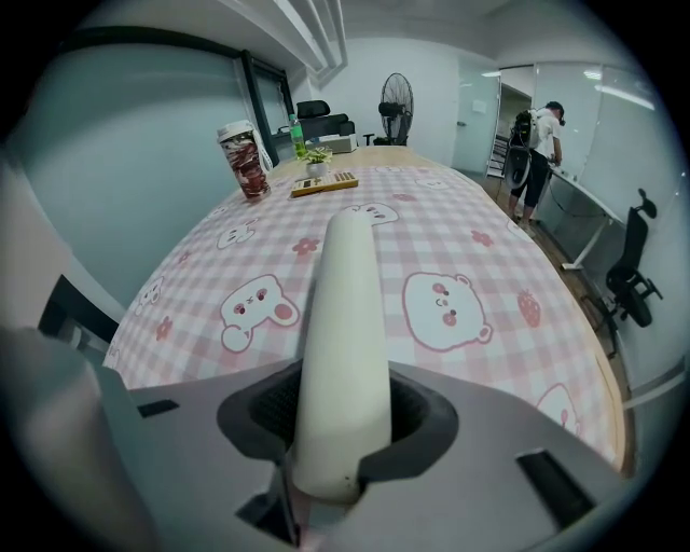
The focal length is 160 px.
- What is the distance between the camera and the patterned cup at 246,161, in m? No need to be exact.
= 0.29
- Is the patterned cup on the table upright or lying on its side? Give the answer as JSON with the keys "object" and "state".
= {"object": "patterned cup", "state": "upright"}
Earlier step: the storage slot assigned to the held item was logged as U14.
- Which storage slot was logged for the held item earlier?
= The held item was assigned to storage slot U14.
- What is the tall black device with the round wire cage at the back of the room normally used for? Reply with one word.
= Cooling
- Tell me the distance from the viewpoint to the small potted plant at 317,156. I need it in m. No need to be exact.
= 0.36
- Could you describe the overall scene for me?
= A gripper holds a pale cylindrical object above a table covered with a pink and white checked cloth printed with cartoon animals. Further along the table are a patterned cup, a small potted plant, a calculator and a green bottle. Behind it are office chairs and a fan, and a person with a backpack stands at a white desk on the right.
